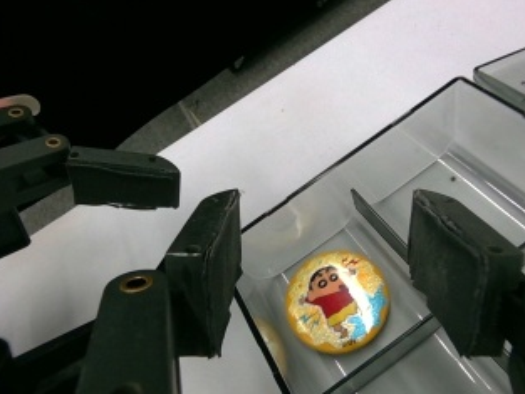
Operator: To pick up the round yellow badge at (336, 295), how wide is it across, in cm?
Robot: Probably around 4.3 cm.
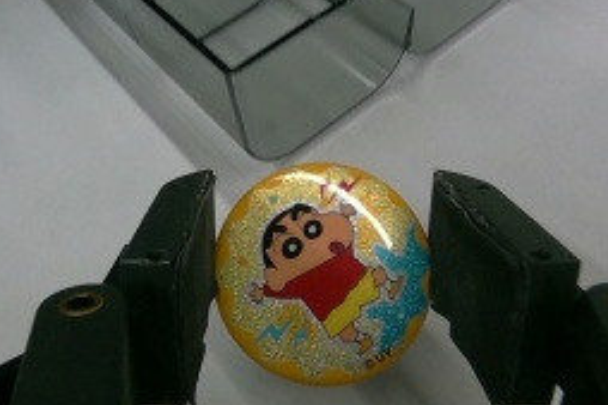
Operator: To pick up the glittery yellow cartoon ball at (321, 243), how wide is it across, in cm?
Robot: Probably around 3.6 cm.
